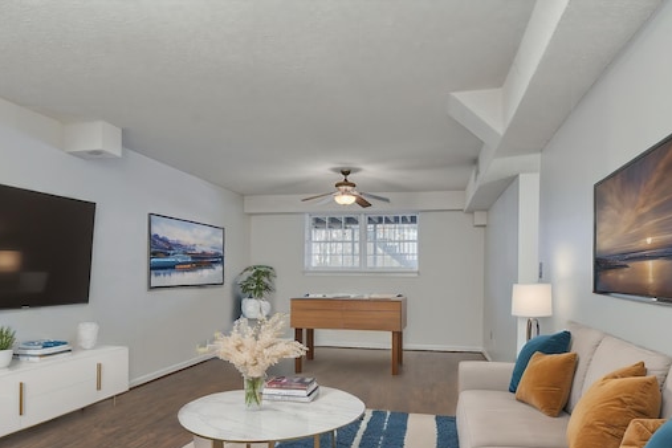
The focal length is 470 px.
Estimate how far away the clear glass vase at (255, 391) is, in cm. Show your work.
Edge pixels: (254, 377), (254, 410)
Actual size ≈ 17.1 cm
Apparent size = 410 − 377 = 33 px
Depth = focal length × actual size / apparent size = 470 × 17.1 / 33 = 243.5 cm
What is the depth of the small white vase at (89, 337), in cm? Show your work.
Edge pixels: (87, 321), (87, 349)
Actual size ≈ 23.8 cm
Apparent size = 349 − 321 = 28 px
Depth = focal length × actual size / apparent size = 470 × 23.8 / 28 = 399.5 cm
